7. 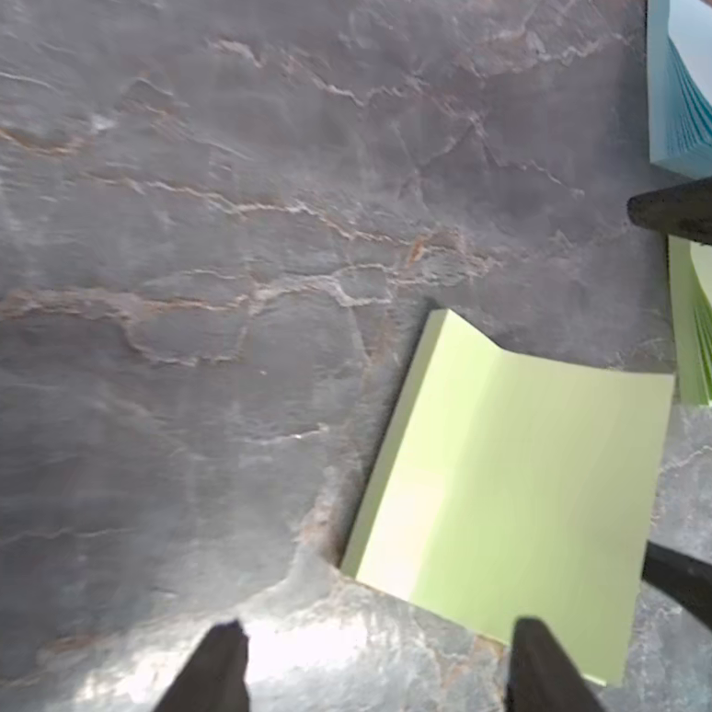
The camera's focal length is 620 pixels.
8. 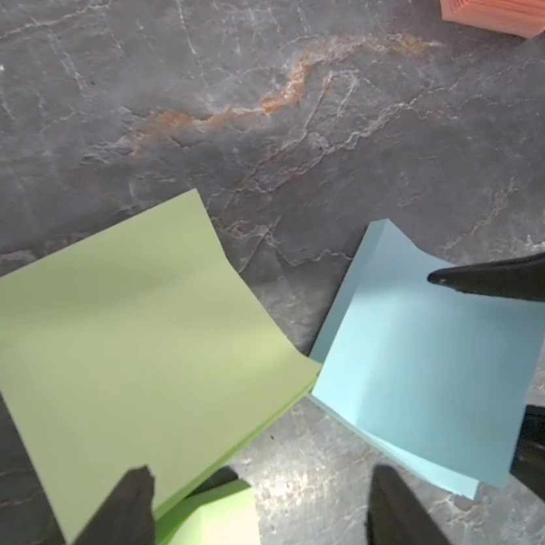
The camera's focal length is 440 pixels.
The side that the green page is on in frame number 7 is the right.
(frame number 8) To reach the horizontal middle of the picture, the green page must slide right.
